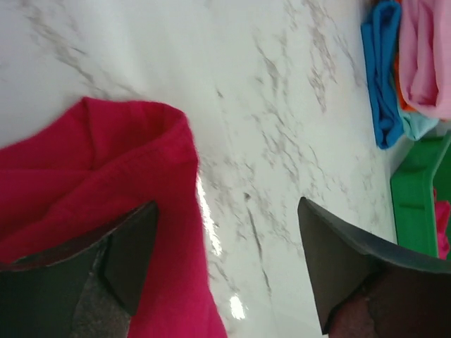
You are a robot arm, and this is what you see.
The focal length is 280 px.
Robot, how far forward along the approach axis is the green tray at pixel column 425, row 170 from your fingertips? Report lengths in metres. 0.200
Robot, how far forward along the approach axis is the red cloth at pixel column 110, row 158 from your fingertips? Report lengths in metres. 0.014
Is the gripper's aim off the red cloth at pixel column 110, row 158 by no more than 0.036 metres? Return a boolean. false
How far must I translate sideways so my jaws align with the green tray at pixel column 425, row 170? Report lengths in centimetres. 31.9 to the right
